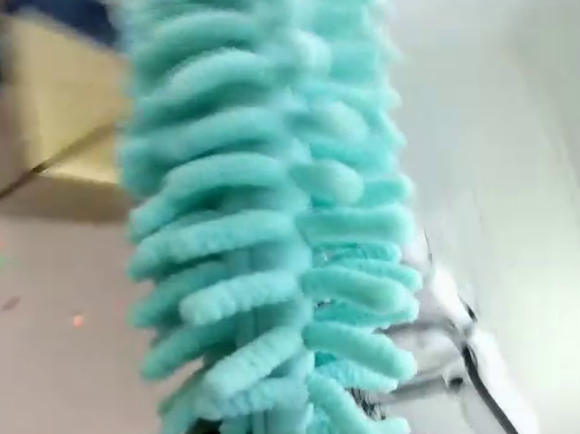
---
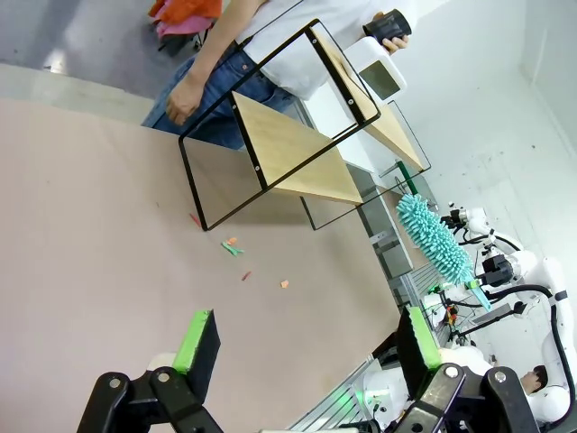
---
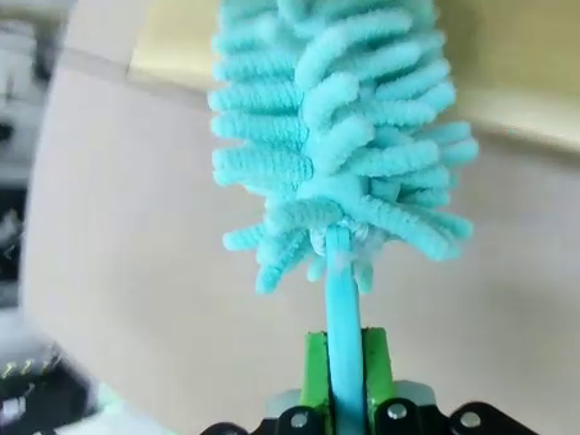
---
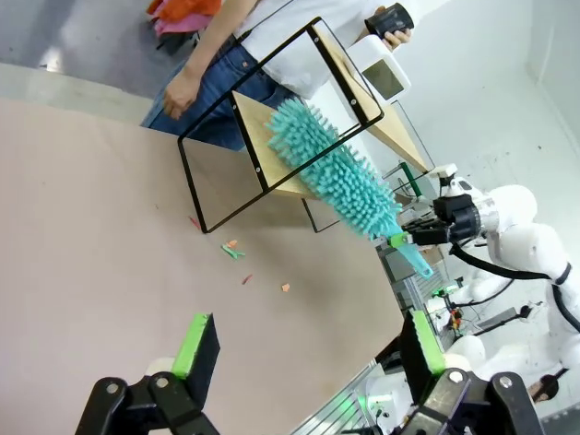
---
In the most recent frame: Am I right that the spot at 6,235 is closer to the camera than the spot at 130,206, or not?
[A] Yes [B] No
[A]
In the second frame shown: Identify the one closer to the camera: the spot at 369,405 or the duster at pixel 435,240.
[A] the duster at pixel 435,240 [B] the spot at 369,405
[A]
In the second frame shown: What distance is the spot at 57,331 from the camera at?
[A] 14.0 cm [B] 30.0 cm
[B]
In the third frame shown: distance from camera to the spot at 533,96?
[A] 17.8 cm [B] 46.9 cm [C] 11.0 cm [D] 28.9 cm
[A]
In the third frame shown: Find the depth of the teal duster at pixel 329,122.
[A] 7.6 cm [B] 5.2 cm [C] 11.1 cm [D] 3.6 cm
[C]
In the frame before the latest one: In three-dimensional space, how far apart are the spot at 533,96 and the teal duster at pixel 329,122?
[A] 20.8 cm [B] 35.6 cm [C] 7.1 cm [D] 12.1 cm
[D]
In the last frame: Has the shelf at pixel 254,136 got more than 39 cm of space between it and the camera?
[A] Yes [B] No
[A]
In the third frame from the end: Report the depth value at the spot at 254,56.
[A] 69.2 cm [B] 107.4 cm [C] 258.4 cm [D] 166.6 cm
[A]
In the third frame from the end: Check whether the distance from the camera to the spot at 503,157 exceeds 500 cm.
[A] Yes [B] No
[B]
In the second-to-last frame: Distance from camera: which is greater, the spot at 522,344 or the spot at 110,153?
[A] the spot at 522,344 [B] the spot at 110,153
[B]
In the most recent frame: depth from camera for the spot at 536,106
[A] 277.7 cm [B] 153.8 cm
[A]
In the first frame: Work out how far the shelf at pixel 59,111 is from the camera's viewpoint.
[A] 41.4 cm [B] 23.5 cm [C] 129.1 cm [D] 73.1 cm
[A]
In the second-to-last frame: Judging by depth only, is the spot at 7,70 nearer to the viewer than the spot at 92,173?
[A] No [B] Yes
[A]
